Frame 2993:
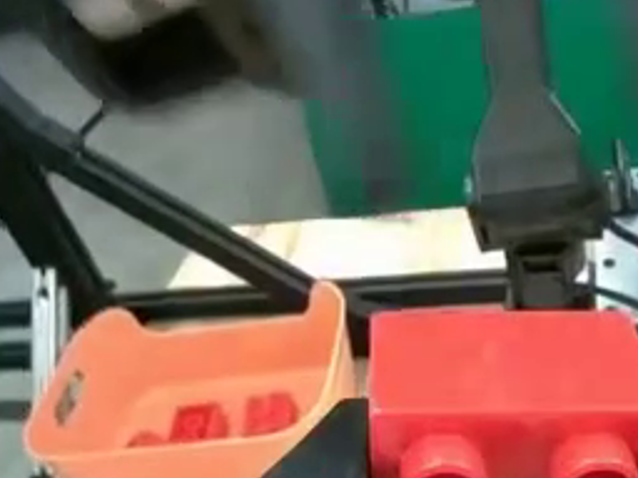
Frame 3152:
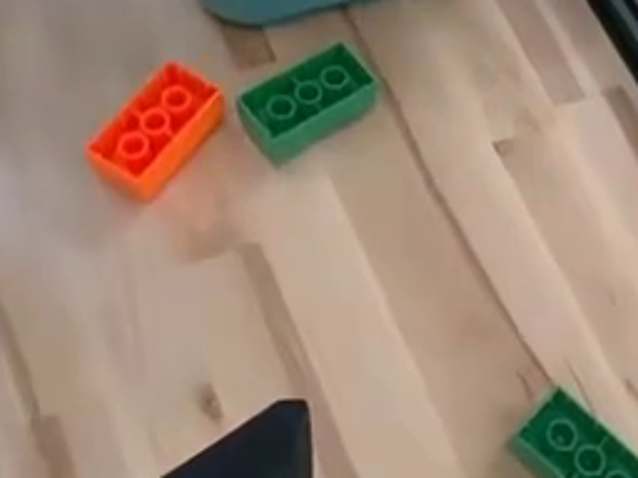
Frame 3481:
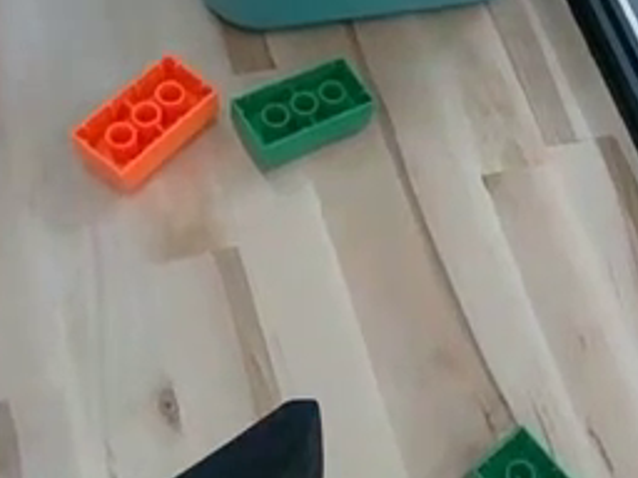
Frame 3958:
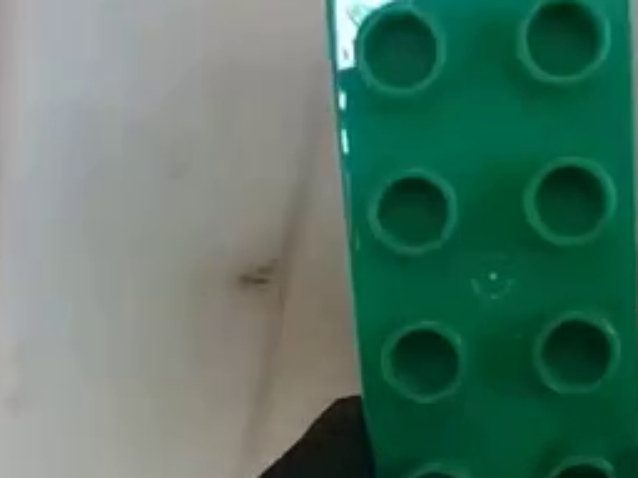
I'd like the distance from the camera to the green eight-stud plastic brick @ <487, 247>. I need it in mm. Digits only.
81
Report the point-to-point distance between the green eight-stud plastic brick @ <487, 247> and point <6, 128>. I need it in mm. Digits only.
78
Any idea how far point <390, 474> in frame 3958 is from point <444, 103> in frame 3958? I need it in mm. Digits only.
40
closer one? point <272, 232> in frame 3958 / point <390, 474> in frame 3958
point <390, 474> in frame 3958
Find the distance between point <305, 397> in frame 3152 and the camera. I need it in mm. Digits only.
366
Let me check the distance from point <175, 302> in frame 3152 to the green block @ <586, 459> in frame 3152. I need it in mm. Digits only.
199
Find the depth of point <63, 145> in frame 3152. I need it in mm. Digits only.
423
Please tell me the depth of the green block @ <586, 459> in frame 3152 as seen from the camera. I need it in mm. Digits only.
336
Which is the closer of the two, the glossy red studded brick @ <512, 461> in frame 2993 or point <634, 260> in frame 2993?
glossy red studded brick @ <512, 461> in frame 2993
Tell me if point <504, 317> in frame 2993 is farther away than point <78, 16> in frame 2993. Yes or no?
No
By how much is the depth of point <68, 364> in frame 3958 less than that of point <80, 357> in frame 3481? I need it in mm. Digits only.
239
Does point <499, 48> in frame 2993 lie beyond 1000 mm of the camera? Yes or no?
No
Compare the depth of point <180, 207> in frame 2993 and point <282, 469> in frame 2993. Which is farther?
point <180, 207> in frame 2993
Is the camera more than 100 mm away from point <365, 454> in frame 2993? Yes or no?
No
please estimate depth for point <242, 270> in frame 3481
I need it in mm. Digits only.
392
